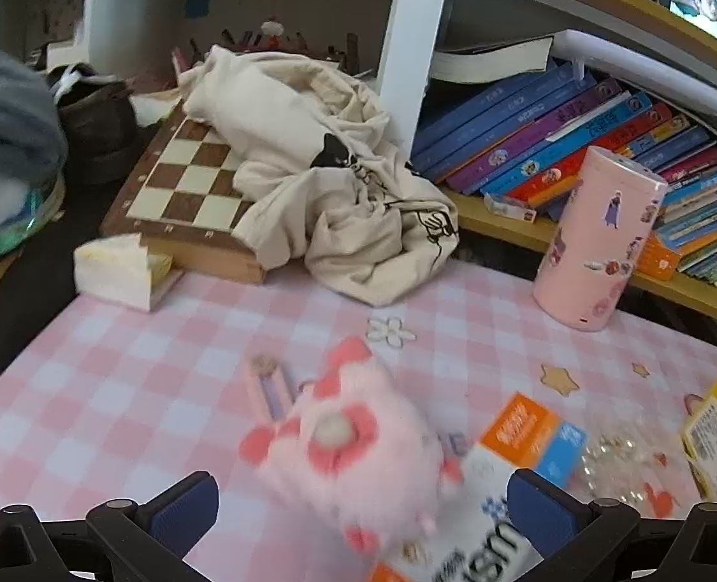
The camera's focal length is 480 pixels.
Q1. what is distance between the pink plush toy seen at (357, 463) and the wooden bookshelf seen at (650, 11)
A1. 18.9 inches

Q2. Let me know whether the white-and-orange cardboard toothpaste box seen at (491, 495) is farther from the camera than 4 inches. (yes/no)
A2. yes

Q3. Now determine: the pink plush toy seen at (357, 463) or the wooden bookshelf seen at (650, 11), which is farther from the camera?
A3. the wooden bookshelf

